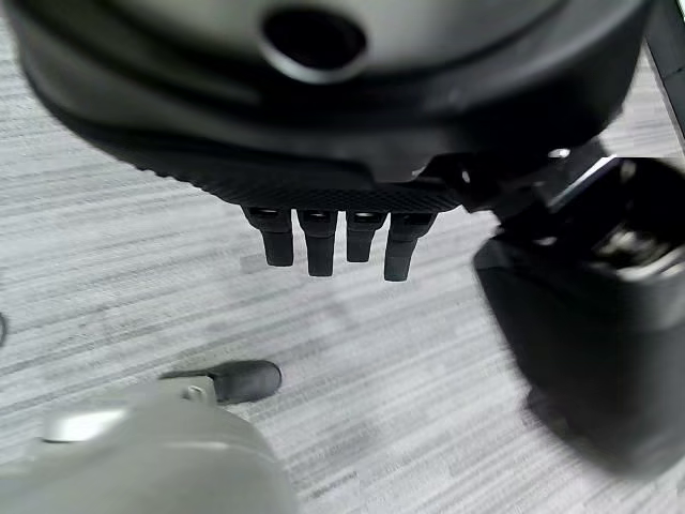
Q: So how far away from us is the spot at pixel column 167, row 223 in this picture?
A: 542 millimeters
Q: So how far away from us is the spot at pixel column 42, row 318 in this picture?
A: 483 millimeters
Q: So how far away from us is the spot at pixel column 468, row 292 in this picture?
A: 703 millimeters
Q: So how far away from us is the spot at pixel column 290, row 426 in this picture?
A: 558 millimeters
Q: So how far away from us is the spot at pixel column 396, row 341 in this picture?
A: 636 millimeters
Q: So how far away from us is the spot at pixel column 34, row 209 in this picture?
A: 498 millimeters
